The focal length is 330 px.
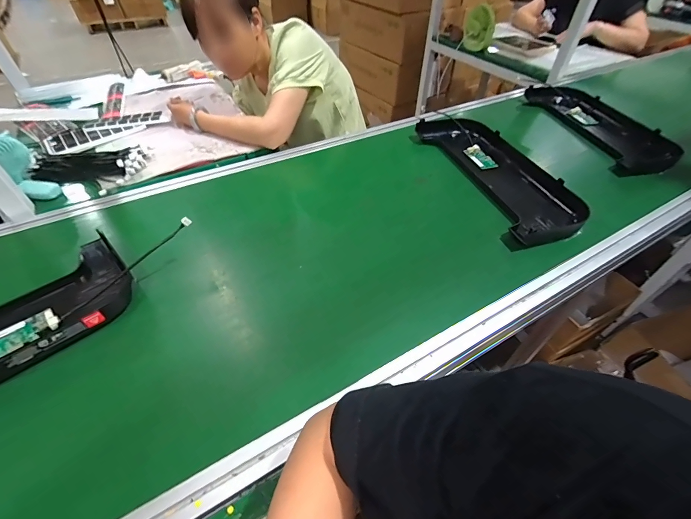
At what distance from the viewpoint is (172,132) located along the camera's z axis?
0.925 m

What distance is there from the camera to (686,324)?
1146mm

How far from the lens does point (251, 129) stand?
86.5cm

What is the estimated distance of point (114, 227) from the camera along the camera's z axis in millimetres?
690

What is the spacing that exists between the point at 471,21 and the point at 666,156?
1.109 metres

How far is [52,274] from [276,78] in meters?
0.655

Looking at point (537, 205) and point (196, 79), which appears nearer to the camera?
point (537, 205)

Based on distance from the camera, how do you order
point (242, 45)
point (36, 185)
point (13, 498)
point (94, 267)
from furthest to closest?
point (242, 45), point (36, 185), point (94, 267), point (13, 498)

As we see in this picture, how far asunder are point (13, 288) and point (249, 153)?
0.547 m

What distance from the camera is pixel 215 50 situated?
0.831 m

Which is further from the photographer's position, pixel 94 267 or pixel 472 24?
pixel 472 24

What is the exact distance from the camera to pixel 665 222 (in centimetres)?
74.1

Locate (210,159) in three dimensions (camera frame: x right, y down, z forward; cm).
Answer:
(-34.3, -25.2, 85.4)

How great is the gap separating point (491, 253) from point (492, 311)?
0.476 feet

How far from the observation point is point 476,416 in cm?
19.2

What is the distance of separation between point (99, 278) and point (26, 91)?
960 millimetres

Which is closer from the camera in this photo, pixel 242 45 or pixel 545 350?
pixel 242 45

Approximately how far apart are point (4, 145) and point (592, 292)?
5.087 ft

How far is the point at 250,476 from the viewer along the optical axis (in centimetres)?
38.8

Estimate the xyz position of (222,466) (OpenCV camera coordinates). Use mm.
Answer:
(-151, 254, 403)

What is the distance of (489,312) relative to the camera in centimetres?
55.2

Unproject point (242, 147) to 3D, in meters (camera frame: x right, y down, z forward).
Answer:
(-0.267, -0.289, 0.870)

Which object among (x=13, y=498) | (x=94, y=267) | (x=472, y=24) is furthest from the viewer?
(x=472, y=24)
